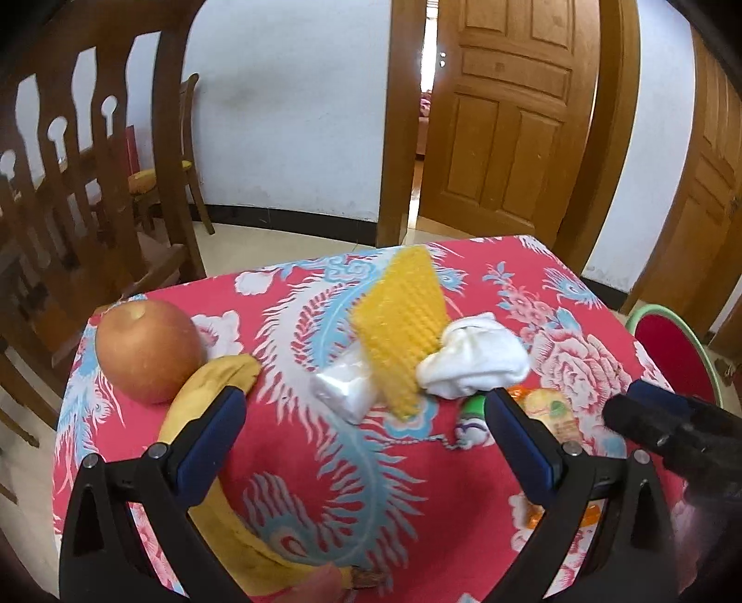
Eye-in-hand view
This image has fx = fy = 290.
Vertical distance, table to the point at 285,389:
0 millimetres
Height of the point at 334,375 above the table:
26 millimetres
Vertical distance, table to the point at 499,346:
50 millimetres
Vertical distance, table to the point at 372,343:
55 millimetres
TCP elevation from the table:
44 millimetres
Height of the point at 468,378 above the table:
38 millimetres
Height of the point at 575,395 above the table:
0 millimetres
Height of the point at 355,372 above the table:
27 millimetres
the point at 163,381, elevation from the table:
33 millimetres
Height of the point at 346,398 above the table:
23 millimetres
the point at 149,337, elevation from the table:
54 millimetres
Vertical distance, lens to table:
159 millimetres
